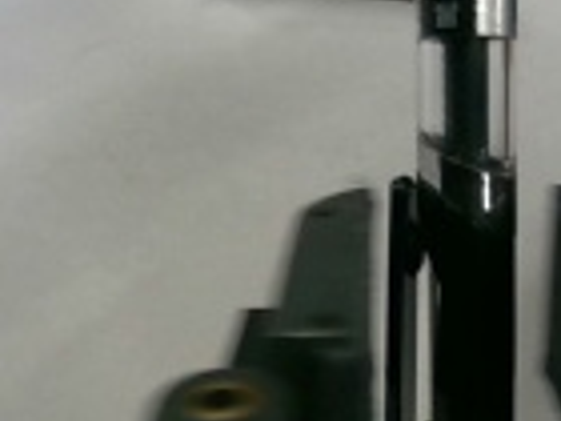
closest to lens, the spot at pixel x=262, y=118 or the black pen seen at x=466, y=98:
The black pen seen at x=466, y=98
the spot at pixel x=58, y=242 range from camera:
194 millimetres
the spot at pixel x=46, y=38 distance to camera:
239 millimetres
